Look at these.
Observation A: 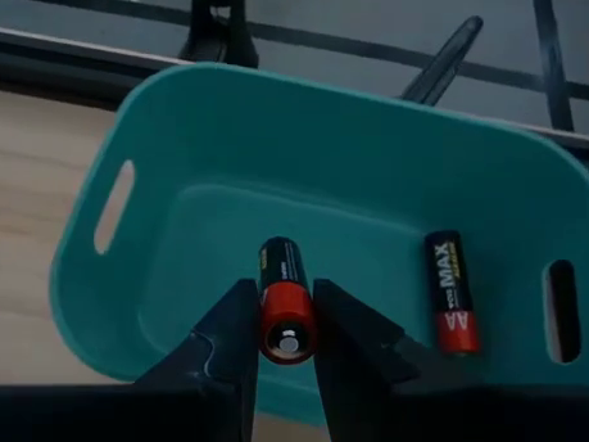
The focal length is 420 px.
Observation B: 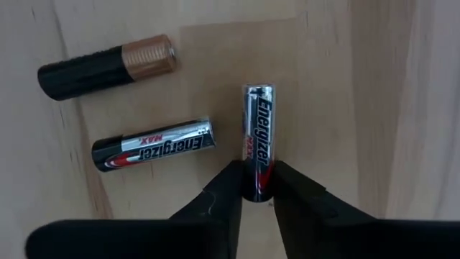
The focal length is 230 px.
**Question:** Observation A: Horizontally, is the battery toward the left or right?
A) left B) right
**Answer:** B

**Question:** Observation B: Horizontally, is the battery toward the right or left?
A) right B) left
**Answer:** B

